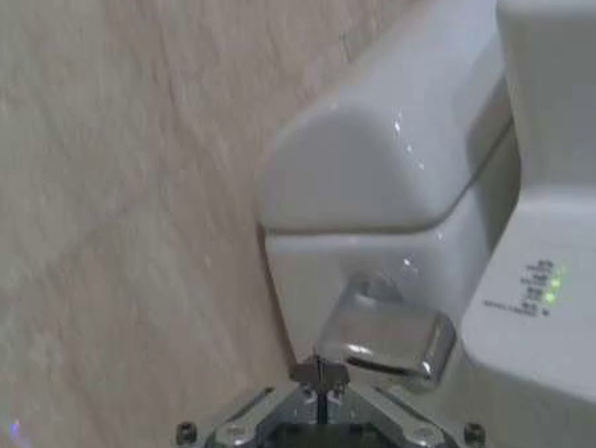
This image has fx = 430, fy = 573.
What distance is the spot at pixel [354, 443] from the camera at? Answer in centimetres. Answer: 13.2cm
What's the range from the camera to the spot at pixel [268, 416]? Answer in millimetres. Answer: 136mm
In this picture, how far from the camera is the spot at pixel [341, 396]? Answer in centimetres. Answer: 15.6cm
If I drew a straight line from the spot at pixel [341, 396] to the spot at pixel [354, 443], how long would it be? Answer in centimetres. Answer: 2.4cm
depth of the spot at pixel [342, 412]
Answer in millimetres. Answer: 153mm
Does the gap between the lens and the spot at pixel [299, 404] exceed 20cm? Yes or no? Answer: no
